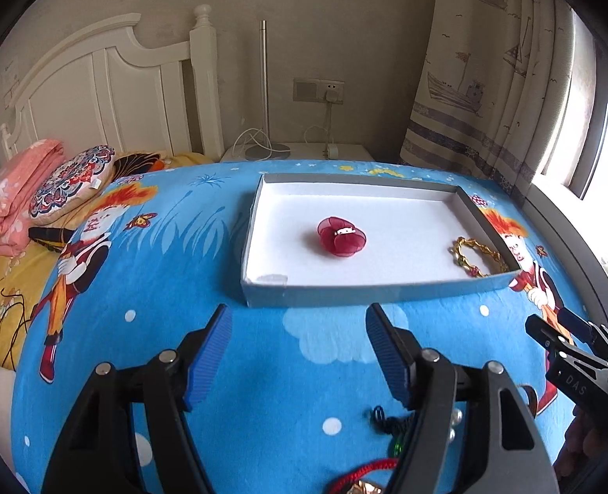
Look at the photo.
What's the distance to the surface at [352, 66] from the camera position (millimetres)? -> 645 millimetres
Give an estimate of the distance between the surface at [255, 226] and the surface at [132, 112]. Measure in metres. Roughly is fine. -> 0.86 metres
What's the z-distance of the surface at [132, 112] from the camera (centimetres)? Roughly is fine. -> 63 centimetres
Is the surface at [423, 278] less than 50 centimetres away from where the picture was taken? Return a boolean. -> True
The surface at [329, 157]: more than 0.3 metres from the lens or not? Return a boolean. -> True
